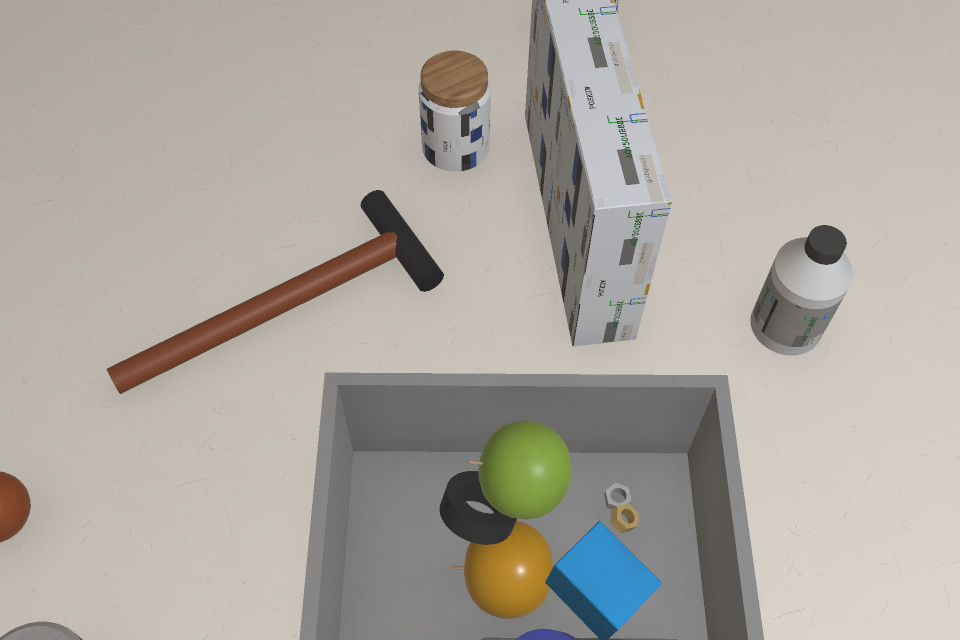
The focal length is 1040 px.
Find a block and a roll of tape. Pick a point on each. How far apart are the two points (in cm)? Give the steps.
Block: at (602, 581), depth ≈ 69.4 cm
Roll of tape: at (470, 518), depth ≈ 72.8 cm
Gap across the image ≈ 9.6 cm
Depth gap = 72.8 − 69.4 = 3.4 cm
Total distance = √(gap across the image² + depth gap²) = √(9.6² + 3.4²) = 10.2 cm
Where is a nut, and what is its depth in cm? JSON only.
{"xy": [628, 514], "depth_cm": 82.3}
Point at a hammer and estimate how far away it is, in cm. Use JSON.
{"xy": [290, 294], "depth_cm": 92.2}
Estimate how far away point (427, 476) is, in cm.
85.3
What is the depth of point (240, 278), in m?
0.959
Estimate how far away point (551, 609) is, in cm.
79.6
